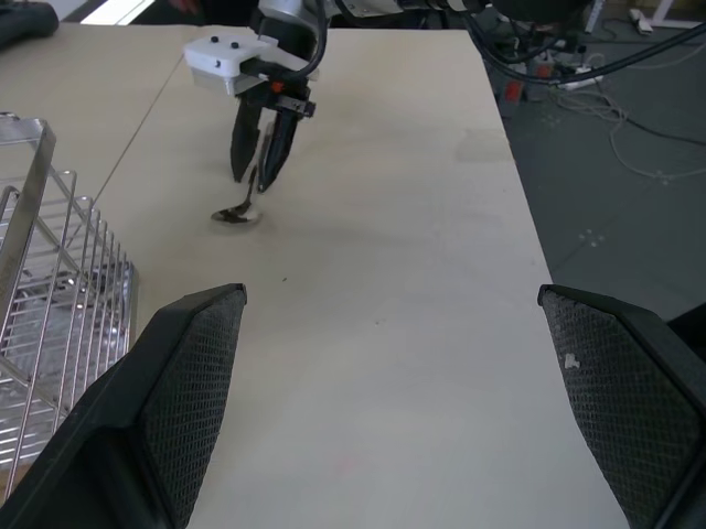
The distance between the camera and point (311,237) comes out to 14 inches.
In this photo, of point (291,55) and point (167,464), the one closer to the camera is point (167,464).
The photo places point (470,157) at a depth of 17 inches.
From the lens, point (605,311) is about 3 inches away.
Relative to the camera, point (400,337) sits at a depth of 12 inches.
